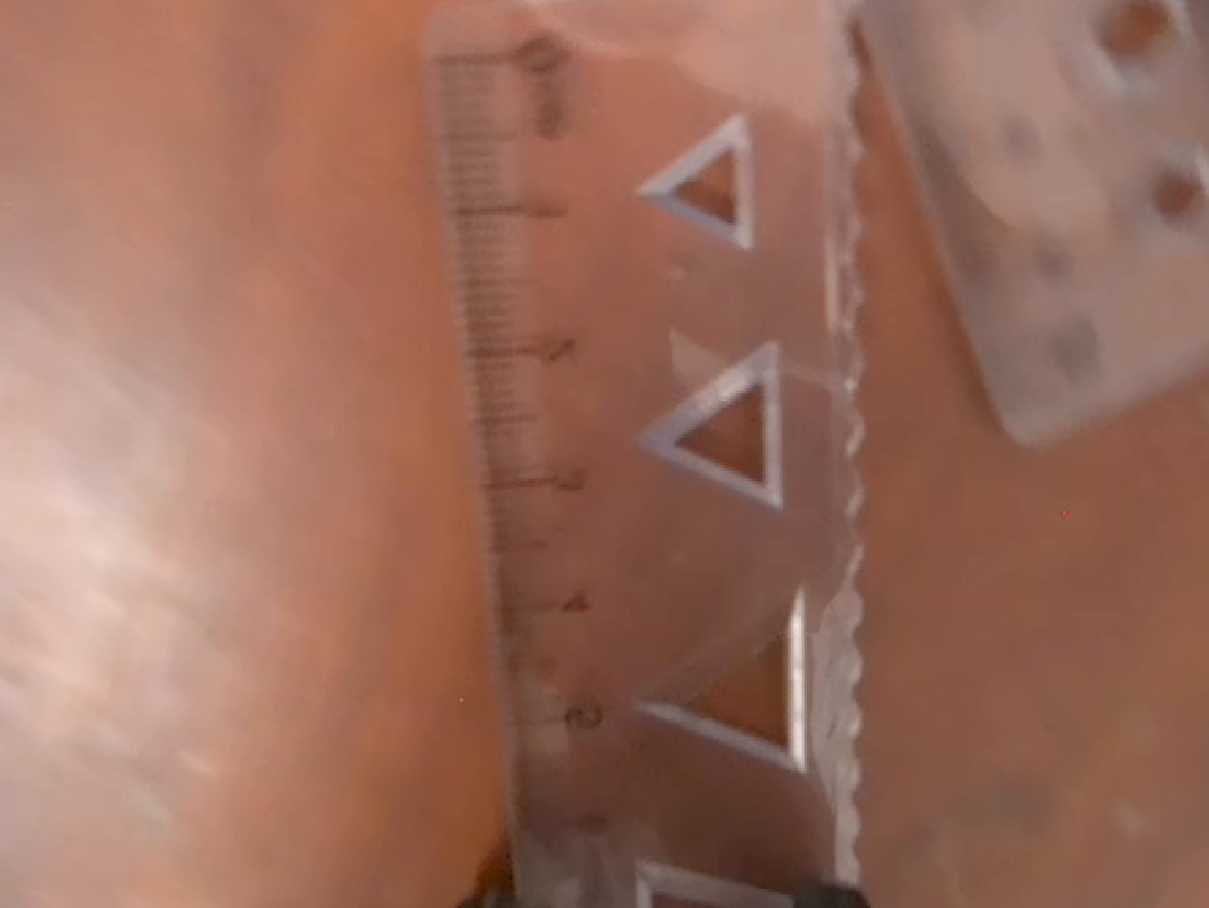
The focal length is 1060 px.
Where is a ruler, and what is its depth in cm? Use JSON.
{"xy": [639, 117], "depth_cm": 7.7}
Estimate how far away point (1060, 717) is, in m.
0.10
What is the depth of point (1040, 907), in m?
0.10
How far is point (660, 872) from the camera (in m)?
0.09
